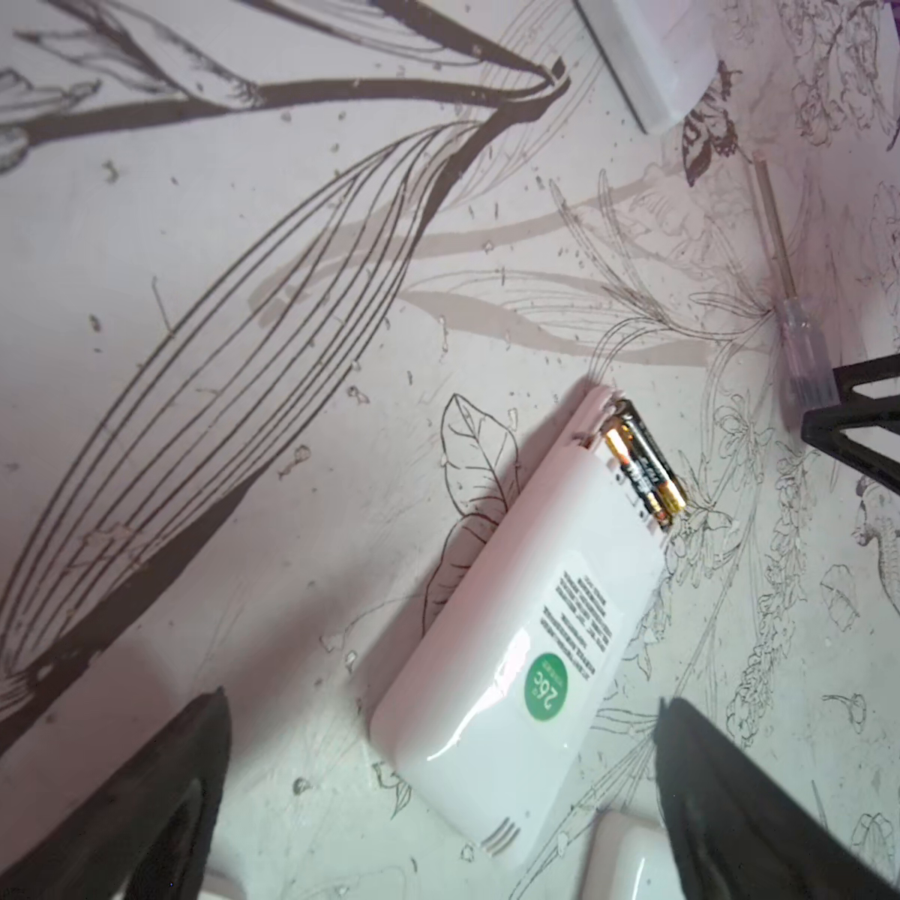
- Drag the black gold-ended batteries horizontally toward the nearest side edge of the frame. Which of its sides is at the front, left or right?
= right
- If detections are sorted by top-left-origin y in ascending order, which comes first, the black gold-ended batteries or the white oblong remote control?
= the black gold-ended batteries
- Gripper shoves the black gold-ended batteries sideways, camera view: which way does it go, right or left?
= right
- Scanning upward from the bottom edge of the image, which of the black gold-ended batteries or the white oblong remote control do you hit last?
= the black gold-ended batteries
